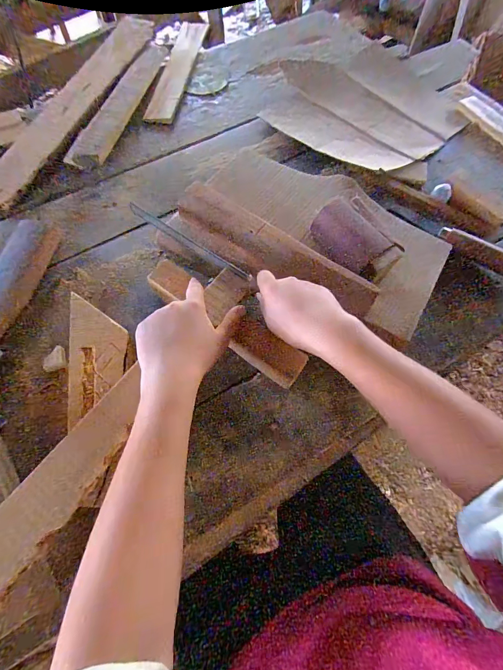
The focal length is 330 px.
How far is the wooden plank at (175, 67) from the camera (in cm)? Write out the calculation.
Opposite edges: (197, 23), (156, 122)
Real span ≈ 22.4 cm
Span in the image = √((197 − 156)² + (122 − 23)²) = 107 px
Distance from the camera = focal length × real span / span in the image = 330 × 22.4 / 107 = 69.1 cm
